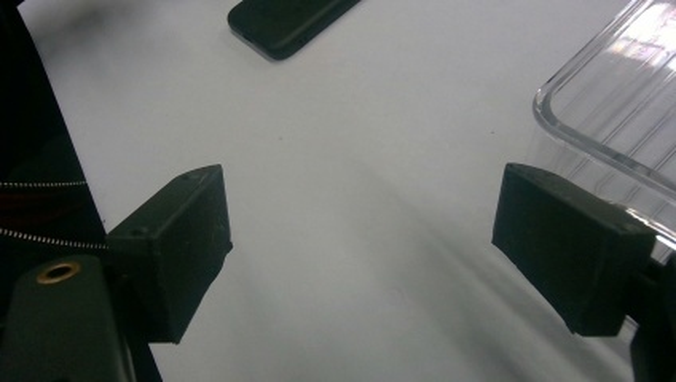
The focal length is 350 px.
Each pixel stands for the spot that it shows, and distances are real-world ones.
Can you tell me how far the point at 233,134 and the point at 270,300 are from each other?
0.107 meters

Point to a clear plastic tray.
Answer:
[614,104]

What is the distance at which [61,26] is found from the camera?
365 mm

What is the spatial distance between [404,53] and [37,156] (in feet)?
1.008

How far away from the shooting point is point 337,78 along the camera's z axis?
21.0cm

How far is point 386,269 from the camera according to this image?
146 millimetres

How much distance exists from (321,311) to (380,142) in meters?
0.087

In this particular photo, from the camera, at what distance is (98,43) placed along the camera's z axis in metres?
0.323

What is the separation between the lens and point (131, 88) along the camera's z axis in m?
0.270

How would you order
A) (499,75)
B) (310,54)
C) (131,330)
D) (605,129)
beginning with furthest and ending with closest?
1. (310,54)
2. (499,75)
3. (605,129)
4. (131,330)

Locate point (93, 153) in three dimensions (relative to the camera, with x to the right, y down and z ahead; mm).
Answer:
(-173, -26, 243)

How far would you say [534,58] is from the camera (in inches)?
6.95

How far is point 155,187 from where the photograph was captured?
0.210m

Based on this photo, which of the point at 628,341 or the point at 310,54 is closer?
the point at 628,341

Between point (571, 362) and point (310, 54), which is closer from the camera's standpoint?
point (571, 362)

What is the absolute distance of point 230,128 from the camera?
0.708 feet

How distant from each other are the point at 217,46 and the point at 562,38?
0.227 meters

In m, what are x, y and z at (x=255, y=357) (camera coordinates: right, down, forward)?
(-0.034, 0.069, 0.144)
